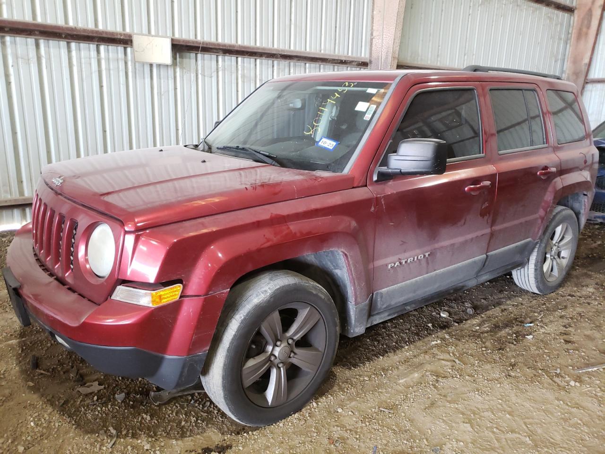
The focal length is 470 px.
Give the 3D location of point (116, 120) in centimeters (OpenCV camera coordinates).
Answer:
(-232, -132, 579)

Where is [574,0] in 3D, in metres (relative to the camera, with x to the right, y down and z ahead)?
(6.75, -5.62, 11.56)

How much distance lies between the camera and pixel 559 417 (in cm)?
261

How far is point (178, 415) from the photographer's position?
251 centimetres

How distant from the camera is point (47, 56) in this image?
17.0ft

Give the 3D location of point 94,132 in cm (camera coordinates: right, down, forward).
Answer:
(-253, -115, 567)

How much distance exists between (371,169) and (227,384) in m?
1.35

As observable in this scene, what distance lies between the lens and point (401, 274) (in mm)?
2840

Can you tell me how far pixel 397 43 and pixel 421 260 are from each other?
5958 millimetres

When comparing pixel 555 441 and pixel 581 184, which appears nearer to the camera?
pixel 555 441

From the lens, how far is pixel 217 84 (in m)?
6.48

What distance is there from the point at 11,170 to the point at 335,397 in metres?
4.63

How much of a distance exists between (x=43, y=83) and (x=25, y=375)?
373 centimetres

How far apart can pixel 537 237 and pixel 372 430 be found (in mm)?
2266

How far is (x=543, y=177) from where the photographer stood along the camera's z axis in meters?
3.58

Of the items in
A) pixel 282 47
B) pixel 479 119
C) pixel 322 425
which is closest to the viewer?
pixel 322 425

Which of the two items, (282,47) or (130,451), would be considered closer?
(130,451)

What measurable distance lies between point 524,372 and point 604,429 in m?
0.56

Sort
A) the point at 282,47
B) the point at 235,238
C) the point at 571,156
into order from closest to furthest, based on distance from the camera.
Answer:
the point at 235,238 < the point at 571,156 < the point at 282,47

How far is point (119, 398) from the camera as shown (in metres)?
2.59

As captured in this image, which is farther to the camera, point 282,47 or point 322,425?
point 282,47

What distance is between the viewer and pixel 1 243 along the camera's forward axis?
16.5 ft

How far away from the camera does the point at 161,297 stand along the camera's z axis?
192 centimetres
